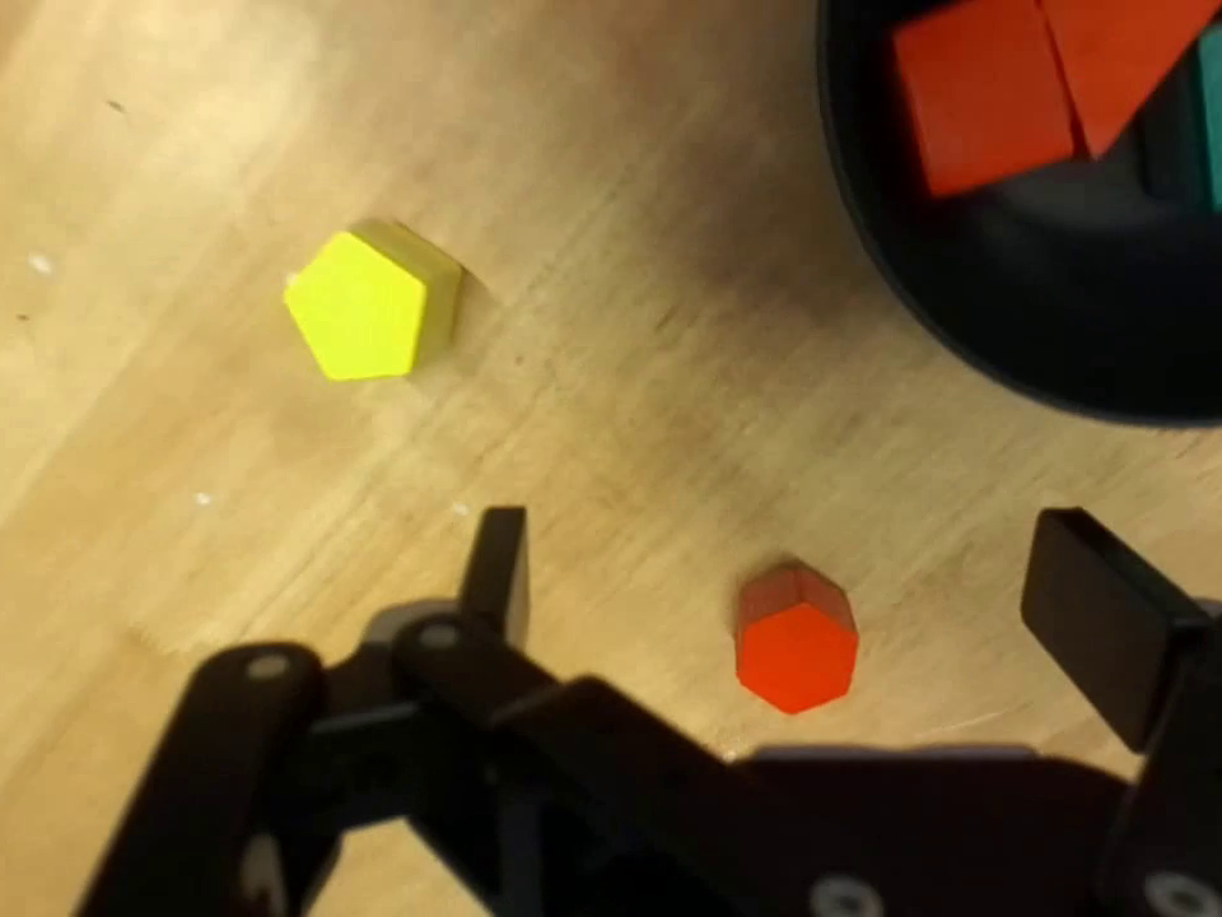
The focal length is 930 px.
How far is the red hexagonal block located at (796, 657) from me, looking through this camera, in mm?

284 millimeters.

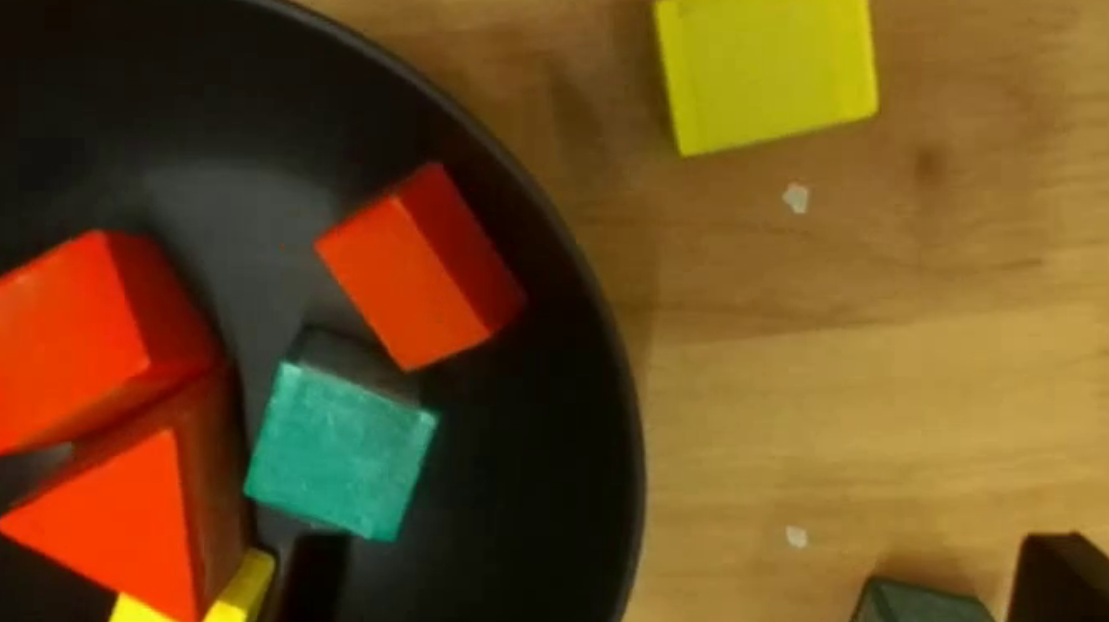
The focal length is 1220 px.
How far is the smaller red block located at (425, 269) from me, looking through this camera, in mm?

226 millimeters.

